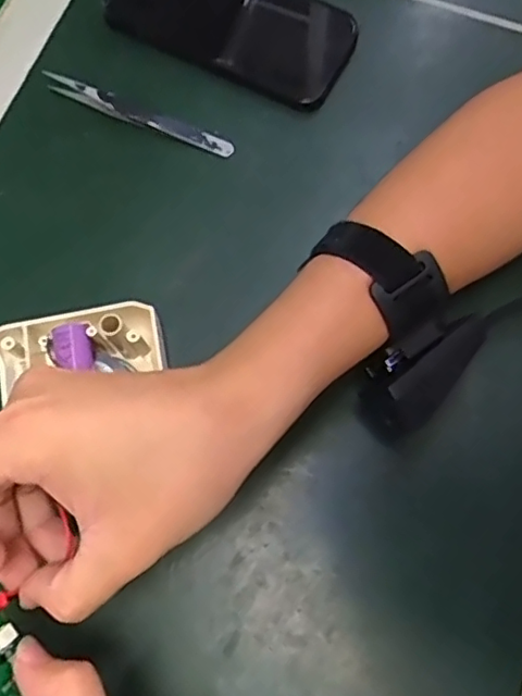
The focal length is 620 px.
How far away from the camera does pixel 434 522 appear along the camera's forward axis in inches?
13.51

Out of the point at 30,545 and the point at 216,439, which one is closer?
the point at 216,439

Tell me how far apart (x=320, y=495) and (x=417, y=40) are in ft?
1.015

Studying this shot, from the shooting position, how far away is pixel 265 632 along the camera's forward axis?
1.065ft

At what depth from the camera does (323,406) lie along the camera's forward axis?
0.347 meters

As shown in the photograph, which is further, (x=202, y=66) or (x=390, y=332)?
(x=202, y=66)

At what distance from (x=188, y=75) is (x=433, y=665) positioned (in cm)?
38.7

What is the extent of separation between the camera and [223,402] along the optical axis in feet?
0.818

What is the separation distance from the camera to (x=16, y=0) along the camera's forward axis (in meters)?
0.439

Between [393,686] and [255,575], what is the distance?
3.55 inches

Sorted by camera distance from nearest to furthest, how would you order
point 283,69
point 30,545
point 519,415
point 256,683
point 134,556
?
1. point 134,556
2. point 30,545
3. point 256,683
4. point 519,415
5. point 283,69

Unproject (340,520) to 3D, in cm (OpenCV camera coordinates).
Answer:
(4.5, 9.5, 34.4)

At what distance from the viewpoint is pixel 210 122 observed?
0.404 m

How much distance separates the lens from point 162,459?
239 millimetres

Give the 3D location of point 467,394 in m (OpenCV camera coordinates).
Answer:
(0.119, 0.027, 0.349)

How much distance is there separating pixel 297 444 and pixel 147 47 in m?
0.281

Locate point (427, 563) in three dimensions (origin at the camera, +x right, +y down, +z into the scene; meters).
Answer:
(0.093, 0.119, 0.340)

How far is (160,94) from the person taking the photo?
0.411 meters

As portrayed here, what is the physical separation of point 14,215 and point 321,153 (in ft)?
0.665

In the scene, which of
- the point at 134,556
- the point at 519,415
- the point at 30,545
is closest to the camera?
the point at 134,556

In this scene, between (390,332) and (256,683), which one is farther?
(256,683)

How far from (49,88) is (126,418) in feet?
0.878

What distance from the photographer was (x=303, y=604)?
331 mm
